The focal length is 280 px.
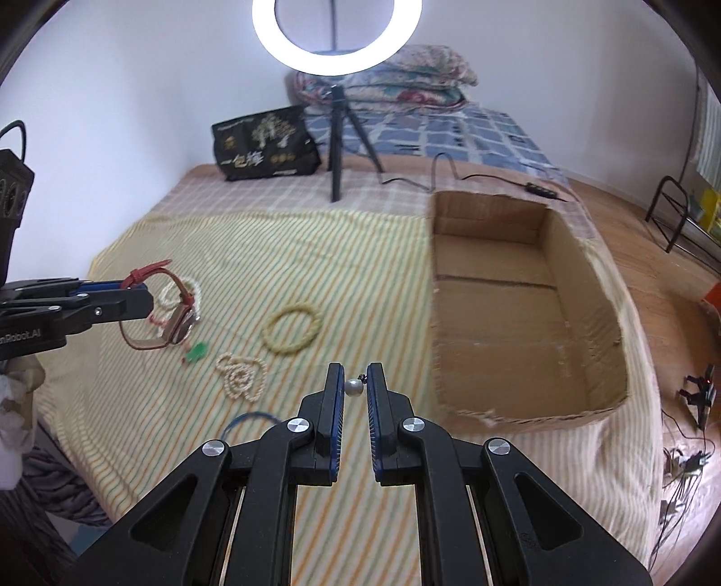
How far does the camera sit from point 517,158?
58.8 cm

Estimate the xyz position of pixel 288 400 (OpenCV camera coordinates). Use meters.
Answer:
(-0.057, 0.086, 0.221)

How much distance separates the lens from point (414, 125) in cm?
80.6

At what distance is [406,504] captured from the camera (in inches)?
6.18

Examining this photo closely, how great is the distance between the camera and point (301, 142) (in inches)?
18.51

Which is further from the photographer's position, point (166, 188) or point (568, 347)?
point (166, 188)

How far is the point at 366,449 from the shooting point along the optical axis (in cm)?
18.9

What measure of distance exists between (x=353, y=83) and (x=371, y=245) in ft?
3.23

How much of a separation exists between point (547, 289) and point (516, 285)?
0.04 metres

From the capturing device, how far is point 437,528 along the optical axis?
0.04 meters

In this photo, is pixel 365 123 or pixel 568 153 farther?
pixel 568 153

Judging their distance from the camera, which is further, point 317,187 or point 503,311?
point 317,187

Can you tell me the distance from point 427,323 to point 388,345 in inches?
1.74

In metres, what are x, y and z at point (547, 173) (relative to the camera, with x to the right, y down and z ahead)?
(0.495, -0.323, 0.530)

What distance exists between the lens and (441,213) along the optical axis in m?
0.32

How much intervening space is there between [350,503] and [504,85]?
1.76 metres

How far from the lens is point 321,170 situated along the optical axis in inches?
20.88

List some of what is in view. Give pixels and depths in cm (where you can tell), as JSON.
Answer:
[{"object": "cardboard box", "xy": [581, 288], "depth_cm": 21.6}, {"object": "small silver bead", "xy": [353, 387], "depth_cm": 14.4}, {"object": "green charm", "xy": [196, 351], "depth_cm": 25.8}, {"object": "yellow bangle", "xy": [292, 328]}]
